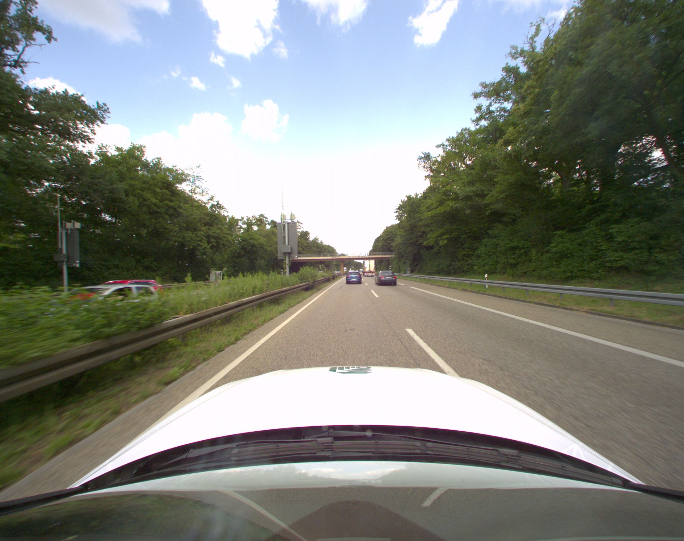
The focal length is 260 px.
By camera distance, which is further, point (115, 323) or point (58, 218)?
point (58, 218)

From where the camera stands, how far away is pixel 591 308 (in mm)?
8871

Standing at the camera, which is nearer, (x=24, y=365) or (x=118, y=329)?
(x=24, y=365)

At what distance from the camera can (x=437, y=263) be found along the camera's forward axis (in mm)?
33904

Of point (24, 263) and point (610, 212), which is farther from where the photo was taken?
point (24, 263)

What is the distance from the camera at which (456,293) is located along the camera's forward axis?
1629cm

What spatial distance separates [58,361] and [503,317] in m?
9.55

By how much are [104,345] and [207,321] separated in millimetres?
2316

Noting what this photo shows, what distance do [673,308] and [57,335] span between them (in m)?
13.1

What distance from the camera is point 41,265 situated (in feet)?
53.6

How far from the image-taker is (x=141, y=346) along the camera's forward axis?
3631mm

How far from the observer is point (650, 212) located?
457 inches

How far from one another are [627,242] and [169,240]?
34.7 m

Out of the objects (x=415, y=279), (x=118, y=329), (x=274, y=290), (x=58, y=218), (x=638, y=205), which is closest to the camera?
(x=118, y=329)

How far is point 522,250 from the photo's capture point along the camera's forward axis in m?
18.1

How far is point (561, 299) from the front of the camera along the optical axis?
10.5 metres

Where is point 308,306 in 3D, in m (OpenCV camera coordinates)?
(-1.61, 1.59, 10.90)

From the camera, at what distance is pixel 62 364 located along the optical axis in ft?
8.85

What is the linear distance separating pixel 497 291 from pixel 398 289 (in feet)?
22.1

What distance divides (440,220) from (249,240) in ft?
98.6

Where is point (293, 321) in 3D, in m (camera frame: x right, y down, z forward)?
(-1.61, 1.56, 7.69)

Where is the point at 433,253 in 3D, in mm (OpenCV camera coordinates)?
(13038, -2284, 38393)

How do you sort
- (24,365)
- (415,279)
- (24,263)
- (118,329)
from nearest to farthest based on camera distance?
(24,365) < (118,329) < (24,263) < (415,279)
